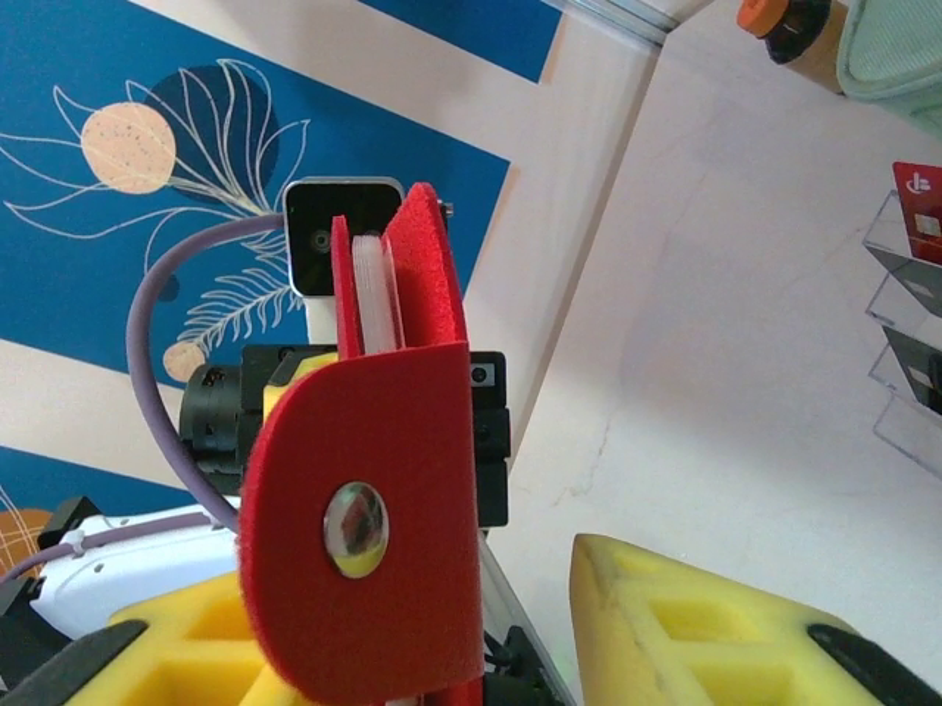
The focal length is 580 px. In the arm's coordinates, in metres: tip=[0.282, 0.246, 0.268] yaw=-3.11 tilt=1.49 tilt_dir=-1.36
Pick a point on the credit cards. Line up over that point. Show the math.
Credit cards: pixel (919, 199)
Where the gripper would land: right of the picture
Gap right in the picture ~ 0.066 m (as if seen from straight overhead; perspective puts the point's pixel left of the landing spot)
Gap up in the picture ~ 0.155 m
Picture right, in the arm's axes = (cos(yaw), sin(yaw)) = (cos(-3.11), sin(-3.11)) = (-1.000, -0.032)
Picture up, in the arm's axes = (-sin(yaw), cos(yaw)) = (0.032, -1.000)
Move = gap right * picture right + gap up * picture up = 0.066 * (-1.000, -0.032) + 0.155 * (0.032, -1.000) = (-0.061, -0.157) m
Goal = tip + move = (0.282, 0.246) + (-0.061, -0.157) = (0.221, 0.089) m
Length of the move = sqrt((-0.061)**2 + (-0.157)**2) = 0.168 m
Lined up before the move (within 0.02 m)? 0.168 >= 0.02, so no
